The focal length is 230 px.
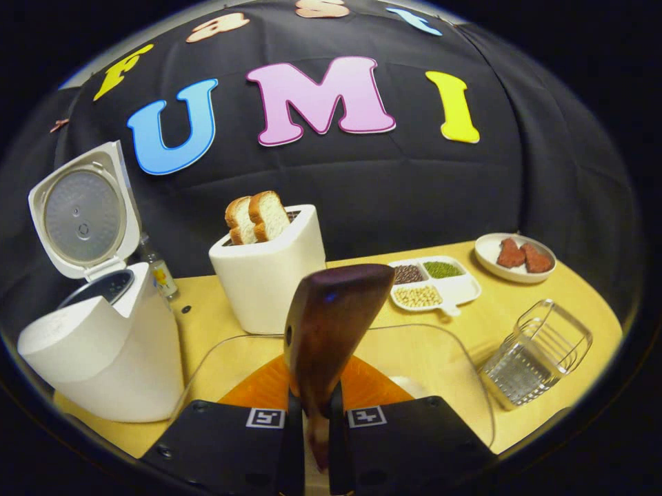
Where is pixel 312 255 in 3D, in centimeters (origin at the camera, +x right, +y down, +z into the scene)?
(-2.8, 1.2, 32.9)

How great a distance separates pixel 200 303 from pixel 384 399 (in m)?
0.453

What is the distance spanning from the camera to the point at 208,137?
44.4cm

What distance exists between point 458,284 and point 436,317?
0.090m

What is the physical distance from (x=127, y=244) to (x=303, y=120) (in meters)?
0.497

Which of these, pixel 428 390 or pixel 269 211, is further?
pixel 269 211

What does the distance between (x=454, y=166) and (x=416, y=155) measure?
136mm

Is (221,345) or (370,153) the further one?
(370,153)

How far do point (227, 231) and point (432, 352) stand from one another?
0.570 metres

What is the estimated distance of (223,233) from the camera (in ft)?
1.845

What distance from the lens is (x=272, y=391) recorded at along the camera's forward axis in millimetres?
80

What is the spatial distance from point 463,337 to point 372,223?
418 millimetres

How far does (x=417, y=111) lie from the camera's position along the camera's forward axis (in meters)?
0.466

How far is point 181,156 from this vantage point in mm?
450

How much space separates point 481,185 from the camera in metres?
0.570

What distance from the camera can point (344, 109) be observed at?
457mm

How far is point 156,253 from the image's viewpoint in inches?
15.44

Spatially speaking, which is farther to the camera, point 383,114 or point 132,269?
point 383,114

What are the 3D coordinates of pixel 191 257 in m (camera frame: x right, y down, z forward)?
(-0.425, 0.033, 0.578)

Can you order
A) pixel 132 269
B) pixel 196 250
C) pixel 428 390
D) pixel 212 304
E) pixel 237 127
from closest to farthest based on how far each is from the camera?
pixel 428 390 < pixel 132 269 < pixel 212 304 < pixel 237 127 < pixel 196 250

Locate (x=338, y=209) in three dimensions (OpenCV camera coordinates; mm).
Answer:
(22, -113, 568)

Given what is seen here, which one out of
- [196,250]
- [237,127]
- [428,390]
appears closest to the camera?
[428,390]

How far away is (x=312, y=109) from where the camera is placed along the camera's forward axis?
1.478 feet
